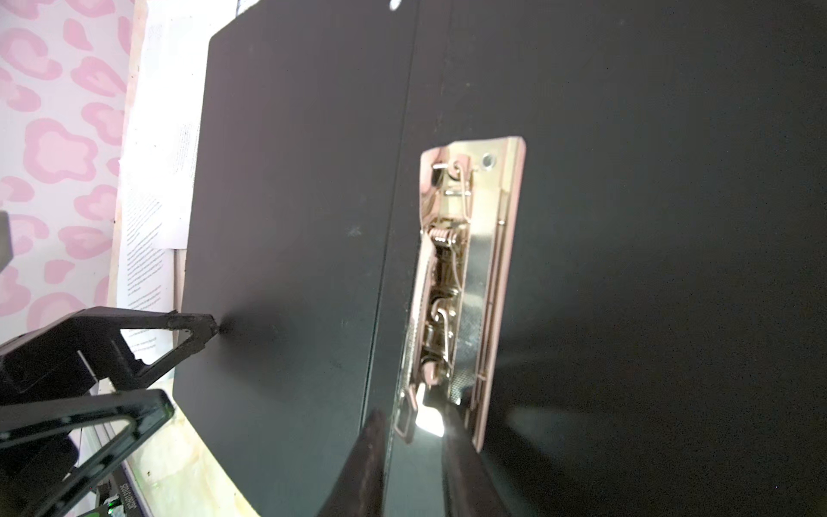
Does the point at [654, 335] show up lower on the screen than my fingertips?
No.
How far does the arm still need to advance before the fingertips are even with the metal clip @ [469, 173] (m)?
0.040 metres from the fingertips.
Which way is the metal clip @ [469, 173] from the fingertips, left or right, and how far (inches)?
For the metal clip @ [469, 173]: 0.9 inches to the right.
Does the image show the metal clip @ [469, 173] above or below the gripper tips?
The metal clip @ [469, 173] appears above the gripper tips in the image.
